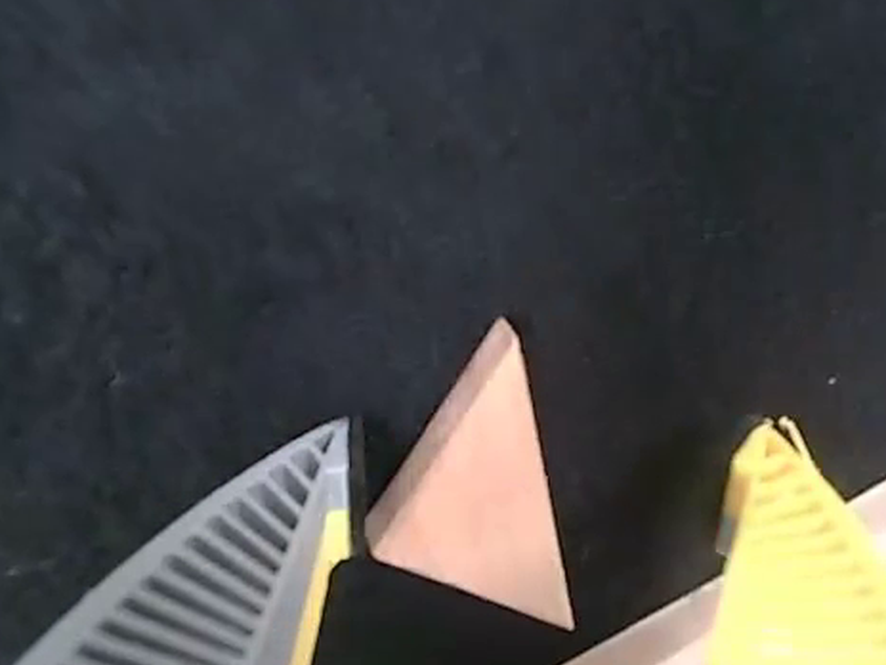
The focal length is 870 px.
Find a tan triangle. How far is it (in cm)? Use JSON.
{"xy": [472, 488], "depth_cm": 12.0}
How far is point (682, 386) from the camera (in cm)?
12.4
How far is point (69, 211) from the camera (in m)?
0.10
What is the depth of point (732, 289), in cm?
12.0
